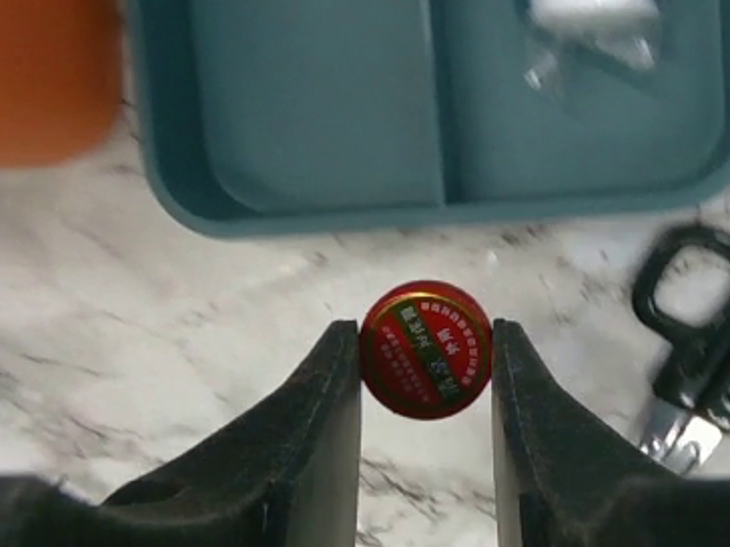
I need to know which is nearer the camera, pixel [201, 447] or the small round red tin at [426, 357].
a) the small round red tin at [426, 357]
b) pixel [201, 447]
b
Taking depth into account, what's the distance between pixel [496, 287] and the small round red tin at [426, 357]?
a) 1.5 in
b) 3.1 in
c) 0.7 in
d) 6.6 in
b
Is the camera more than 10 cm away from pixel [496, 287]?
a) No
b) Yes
b
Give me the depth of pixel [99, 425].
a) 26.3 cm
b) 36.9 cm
a
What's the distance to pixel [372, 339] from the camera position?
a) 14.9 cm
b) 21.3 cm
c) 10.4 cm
a
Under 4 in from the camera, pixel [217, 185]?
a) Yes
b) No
b
